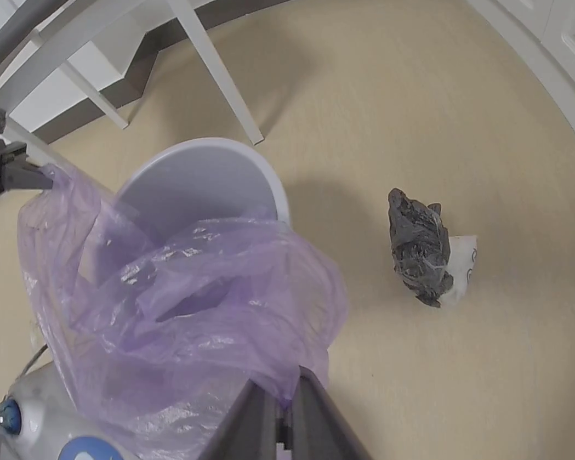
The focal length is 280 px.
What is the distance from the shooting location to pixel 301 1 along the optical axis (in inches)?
31.15

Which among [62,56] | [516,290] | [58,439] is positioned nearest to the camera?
[58,439]

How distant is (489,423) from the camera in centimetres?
29.5

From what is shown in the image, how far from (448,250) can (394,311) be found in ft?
0.483

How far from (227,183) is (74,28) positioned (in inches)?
11.61

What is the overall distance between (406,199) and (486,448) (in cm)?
36.3

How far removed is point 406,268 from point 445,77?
0.472 meters

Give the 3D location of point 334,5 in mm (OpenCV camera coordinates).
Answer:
(150, -696, 734)

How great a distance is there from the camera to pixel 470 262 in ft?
1.138

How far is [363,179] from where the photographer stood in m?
0.488

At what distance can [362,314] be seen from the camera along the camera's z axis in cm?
40.5

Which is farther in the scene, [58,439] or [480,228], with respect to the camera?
[480,228]

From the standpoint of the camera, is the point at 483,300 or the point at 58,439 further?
the point at 483,300

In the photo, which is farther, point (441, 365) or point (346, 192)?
point (346, 192)

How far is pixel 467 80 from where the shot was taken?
50.4 centimetres

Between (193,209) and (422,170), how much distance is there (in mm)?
382

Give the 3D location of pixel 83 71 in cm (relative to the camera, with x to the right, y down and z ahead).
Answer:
(-63.8, -49.3, 68.7)

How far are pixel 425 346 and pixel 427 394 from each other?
0.068 m

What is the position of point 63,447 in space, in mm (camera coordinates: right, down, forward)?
(-200, 199, 173)

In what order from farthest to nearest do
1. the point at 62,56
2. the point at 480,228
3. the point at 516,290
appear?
1. the point at 480,228
2. the point at 516,290
3. the point at 62,56

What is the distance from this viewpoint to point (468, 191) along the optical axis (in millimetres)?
424

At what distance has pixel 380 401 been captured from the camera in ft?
1.152

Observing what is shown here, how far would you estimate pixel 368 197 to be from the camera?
0.472 metres
